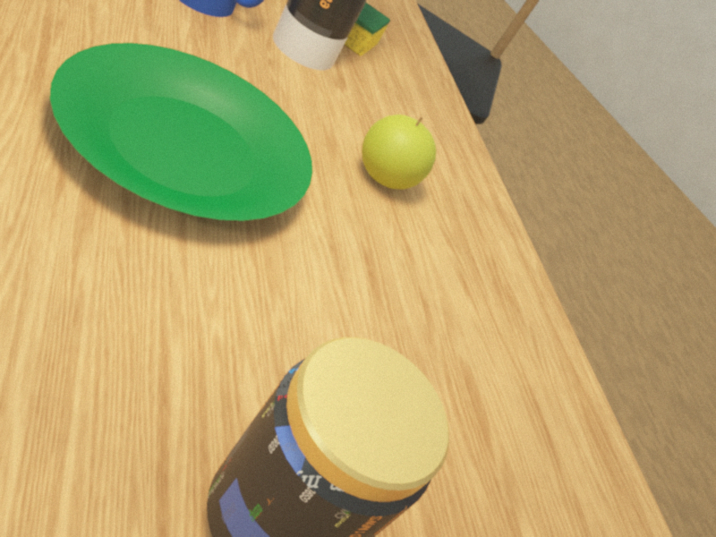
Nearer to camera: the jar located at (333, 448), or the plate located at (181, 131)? The jar.
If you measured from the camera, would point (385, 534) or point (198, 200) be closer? Point (385, 534).
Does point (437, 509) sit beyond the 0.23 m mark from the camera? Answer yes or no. Yes.
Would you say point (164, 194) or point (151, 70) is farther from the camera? Point (151, 70).
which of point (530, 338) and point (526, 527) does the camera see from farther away Point (530, 338).
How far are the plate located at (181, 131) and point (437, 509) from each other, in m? Approximately 0.356 m.
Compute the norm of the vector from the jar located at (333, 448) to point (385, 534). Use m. Approximately 0.153 m.
